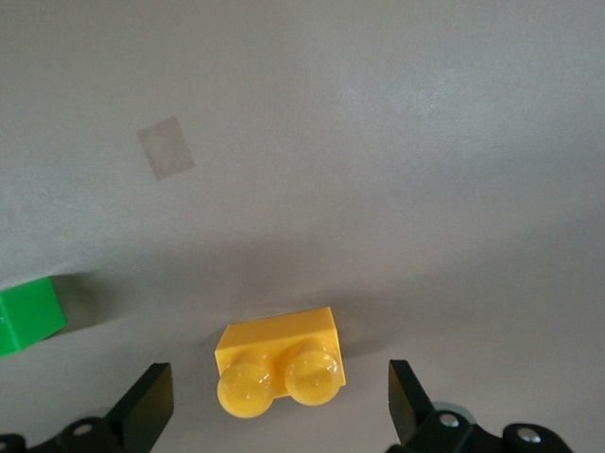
> gripper-frame offset to the green brick in inches? Just the number. Count right and up and forward as positive.
[-5.2, +0.7, +1.0]
> How far away from the fingertips is the yellow block in inches? Just the number.
0.7
